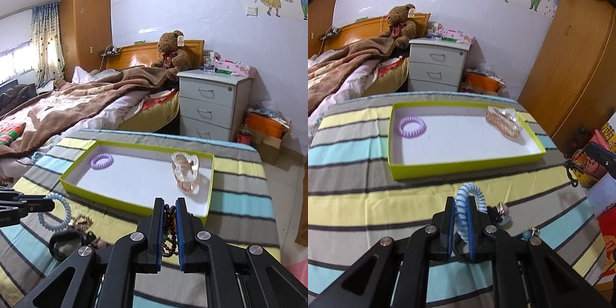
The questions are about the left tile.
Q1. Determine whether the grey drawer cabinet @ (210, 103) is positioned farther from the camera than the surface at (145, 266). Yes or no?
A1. Yes

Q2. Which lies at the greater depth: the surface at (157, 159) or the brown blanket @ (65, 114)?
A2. brown blanket @ (65, 114)

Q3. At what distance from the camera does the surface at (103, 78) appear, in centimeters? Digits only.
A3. 137.7

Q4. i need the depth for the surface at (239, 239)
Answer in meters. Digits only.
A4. 0.200

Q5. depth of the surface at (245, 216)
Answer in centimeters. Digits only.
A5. 23.1

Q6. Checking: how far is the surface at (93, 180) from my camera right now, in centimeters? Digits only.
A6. 33.1

